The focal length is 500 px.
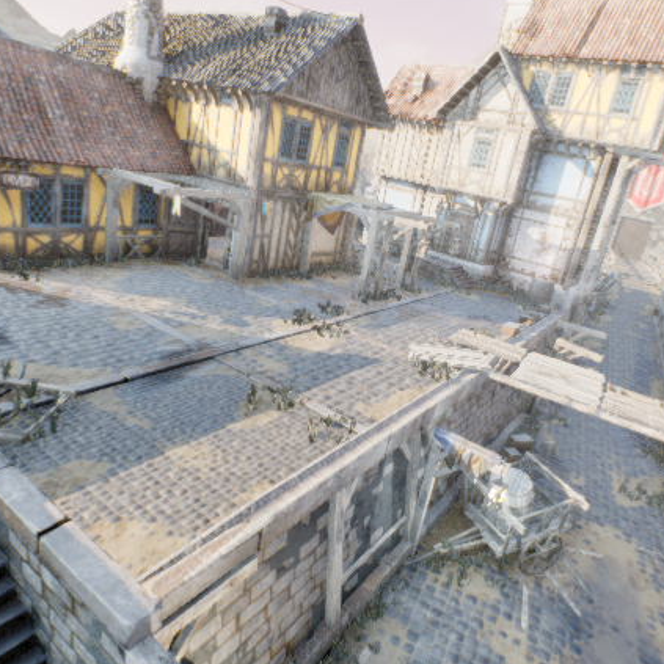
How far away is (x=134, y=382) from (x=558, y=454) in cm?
1330

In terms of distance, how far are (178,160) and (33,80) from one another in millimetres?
4417

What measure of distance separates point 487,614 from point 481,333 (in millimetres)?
8096

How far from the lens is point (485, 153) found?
71.2 ft

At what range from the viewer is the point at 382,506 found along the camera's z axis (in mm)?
9760

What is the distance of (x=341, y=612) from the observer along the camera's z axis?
8916 millimetres

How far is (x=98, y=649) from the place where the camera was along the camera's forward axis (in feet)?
18.2

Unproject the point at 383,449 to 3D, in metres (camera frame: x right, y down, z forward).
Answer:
(0.94, 2.06, 8.88)

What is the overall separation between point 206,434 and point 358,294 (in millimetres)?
10036

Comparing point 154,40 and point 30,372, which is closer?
point 30,372

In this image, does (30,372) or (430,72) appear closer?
(30,372)

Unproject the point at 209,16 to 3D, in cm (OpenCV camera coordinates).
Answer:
(-472, -1230, 1942)

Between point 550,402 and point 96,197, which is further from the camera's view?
point 550,402

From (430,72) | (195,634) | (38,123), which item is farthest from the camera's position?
(430,72)

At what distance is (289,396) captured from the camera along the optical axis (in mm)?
9816

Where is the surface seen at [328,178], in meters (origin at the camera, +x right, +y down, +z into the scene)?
(-0.07, -5.89, 19.00)

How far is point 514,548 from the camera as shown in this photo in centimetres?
1067

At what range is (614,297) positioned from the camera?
31375mm

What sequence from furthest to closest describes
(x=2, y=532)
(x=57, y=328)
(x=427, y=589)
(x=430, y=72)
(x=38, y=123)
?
(x=430, y=72)
(x=38, y=123)
(x=57, y=328)
(x=427, y=589)
(x=2, y=532)

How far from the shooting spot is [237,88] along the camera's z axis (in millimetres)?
15018

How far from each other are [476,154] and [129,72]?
14.2 meters

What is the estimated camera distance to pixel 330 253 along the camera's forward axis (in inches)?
817

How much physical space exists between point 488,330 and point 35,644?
13.9 meters
